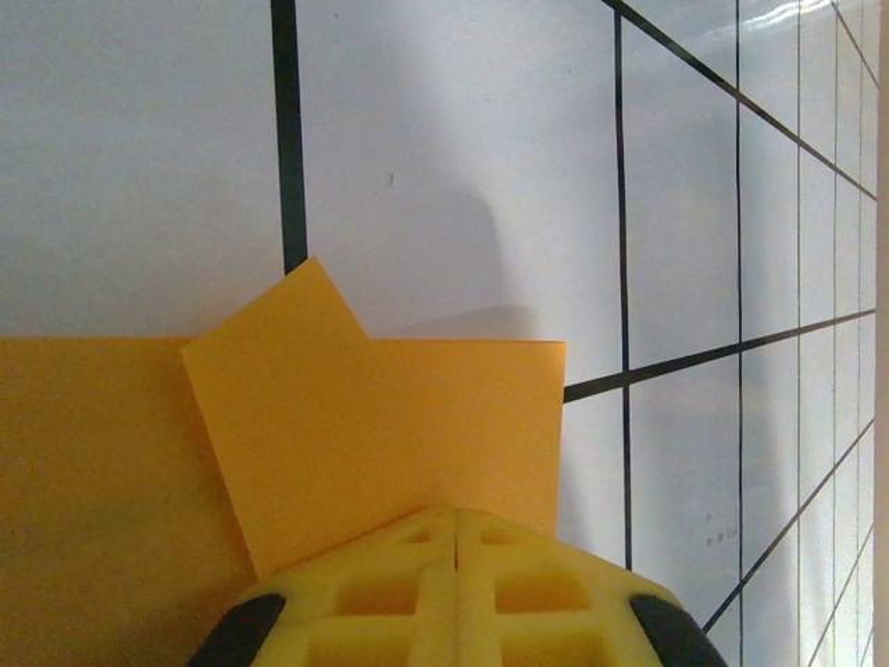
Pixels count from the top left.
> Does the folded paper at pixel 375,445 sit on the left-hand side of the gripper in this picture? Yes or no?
Yes
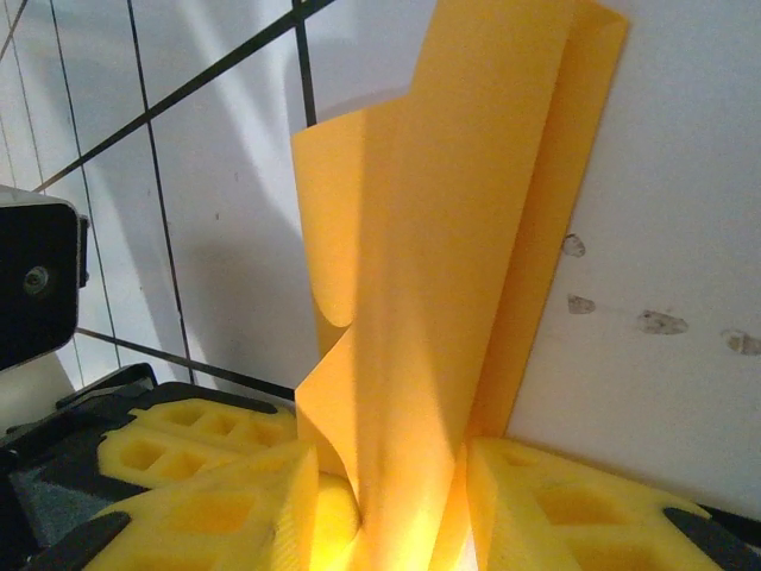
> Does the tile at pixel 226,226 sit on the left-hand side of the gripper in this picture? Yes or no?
Yes
